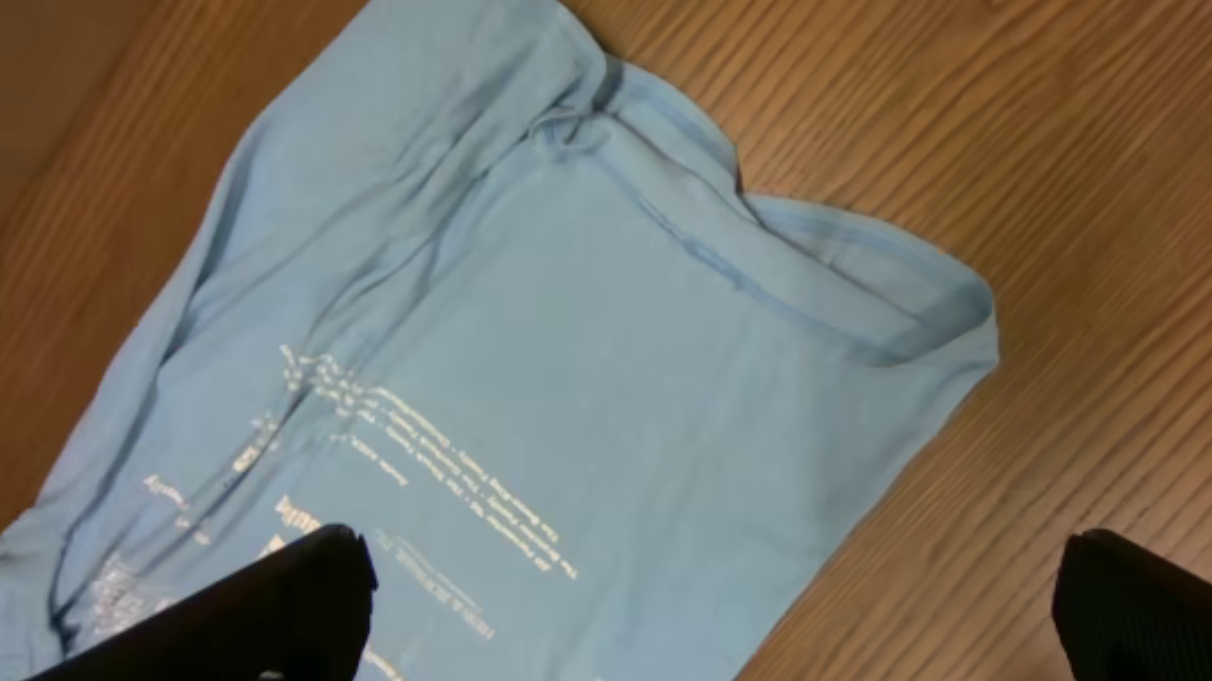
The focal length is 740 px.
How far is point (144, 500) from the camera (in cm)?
45.5
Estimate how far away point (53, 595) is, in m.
0.468
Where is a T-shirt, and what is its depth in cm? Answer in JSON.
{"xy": [541, 357], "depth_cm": 40.5}
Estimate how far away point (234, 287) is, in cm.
43.9
